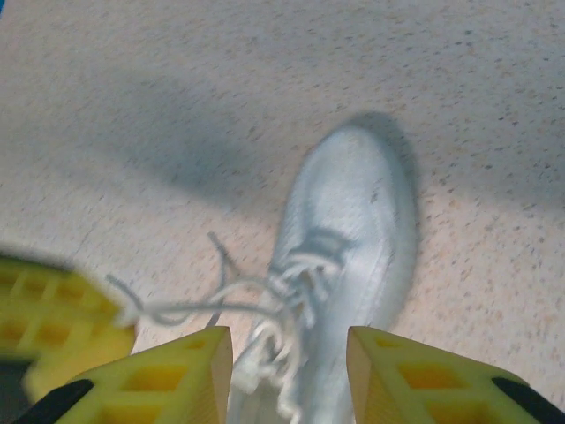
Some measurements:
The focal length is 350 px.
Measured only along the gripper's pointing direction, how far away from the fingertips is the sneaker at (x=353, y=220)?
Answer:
Something like 129 millimeters.
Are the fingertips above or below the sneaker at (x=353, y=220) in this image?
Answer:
In the image, the fingertips are below the sneaker at (x=353, y=220).
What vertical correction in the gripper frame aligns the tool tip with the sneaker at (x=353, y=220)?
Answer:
Move 28 millimeters down.
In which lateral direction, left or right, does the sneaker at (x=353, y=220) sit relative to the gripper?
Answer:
right
